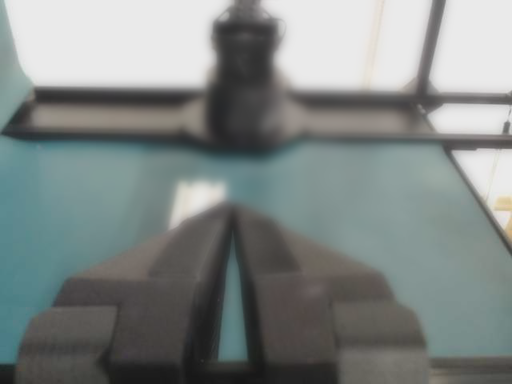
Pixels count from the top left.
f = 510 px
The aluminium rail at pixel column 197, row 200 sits 61.9 cm from the camera.
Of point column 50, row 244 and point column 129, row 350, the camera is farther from point column 50, row 244.
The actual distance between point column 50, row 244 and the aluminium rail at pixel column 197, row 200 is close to 17.3 cm.
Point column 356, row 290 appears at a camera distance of 9.1 cm.
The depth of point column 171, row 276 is 9.7 cm.
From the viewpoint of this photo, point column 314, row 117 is 85.2 cm away.
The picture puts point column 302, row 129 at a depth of 77.9 cm.
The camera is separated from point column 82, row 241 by 55.5 cm.
